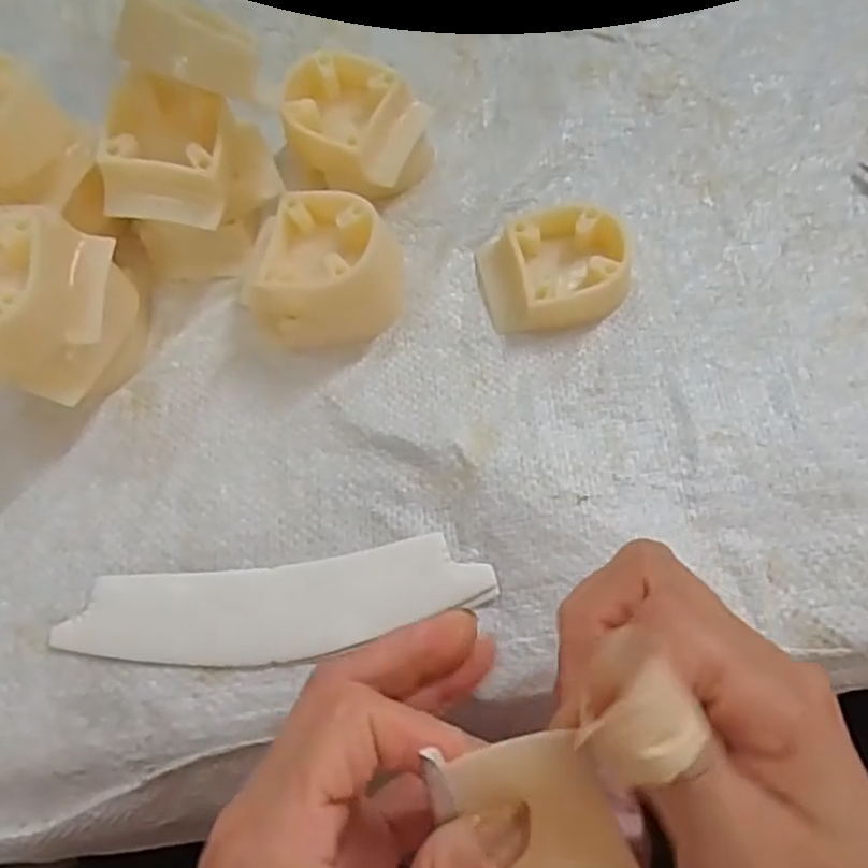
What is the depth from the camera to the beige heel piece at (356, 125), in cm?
32.4
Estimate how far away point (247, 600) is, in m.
0.261
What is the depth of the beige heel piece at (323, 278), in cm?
29.4
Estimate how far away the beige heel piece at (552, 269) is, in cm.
30.5
